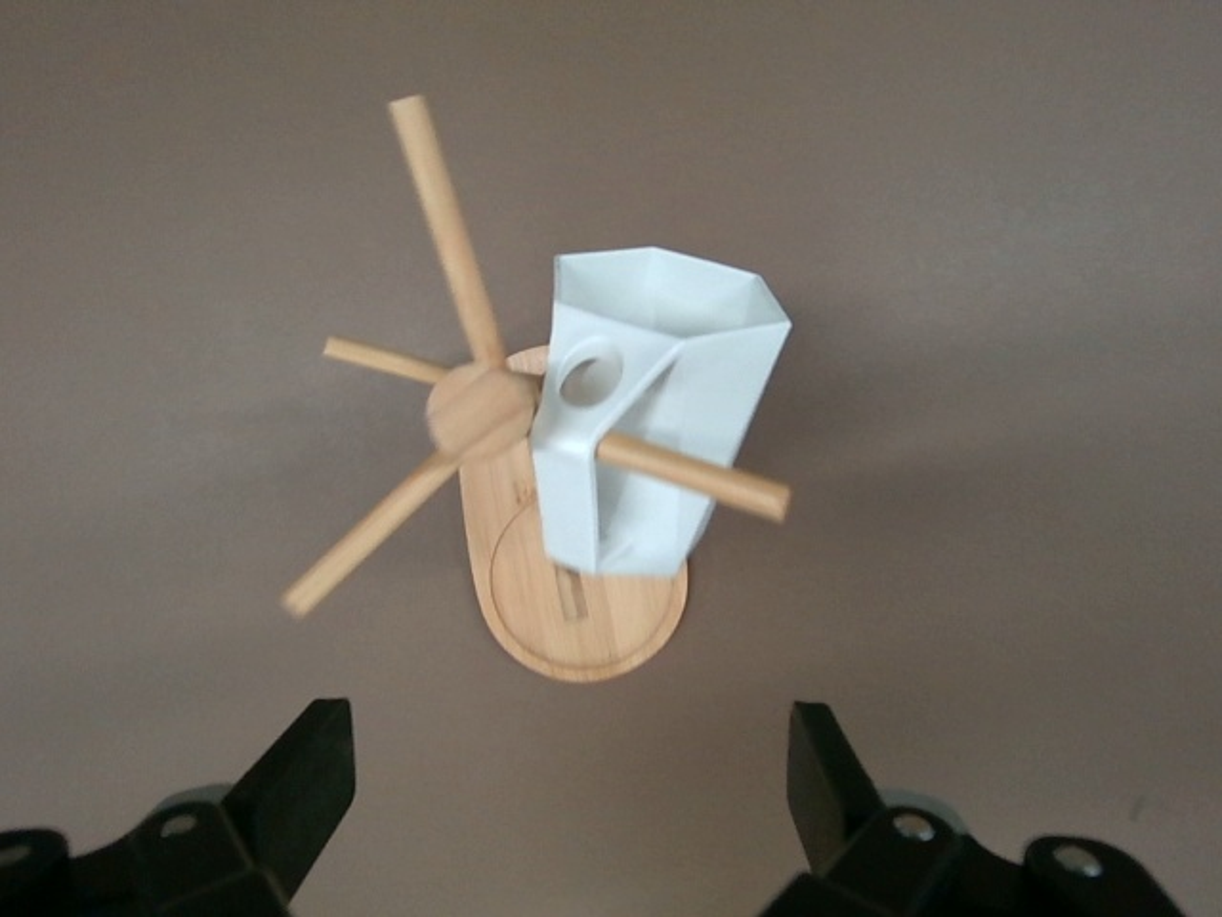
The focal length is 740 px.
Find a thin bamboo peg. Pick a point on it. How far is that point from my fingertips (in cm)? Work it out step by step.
Where the fingertips would meet: at (570, 746), depth ≈ 16.4 cm
Thin bamboo peg: at (757, 495), depth ≈ 19.6 cm
Ahead = object depth − fingertip depth = 19.6 − 16.4 = 3.2 cm
Right of the fingertips ≈ 4.7 cm
Down from the fingertips ≈ -5.5 cm
Total distance = √(ahead² + right² + down²) = √(3.2² + 4.7² + (-5.5)²) = 7.9 cm
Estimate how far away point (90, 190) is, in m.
0.455
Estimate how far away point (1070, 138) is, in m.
0.465
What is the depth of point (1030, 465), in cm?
48.6
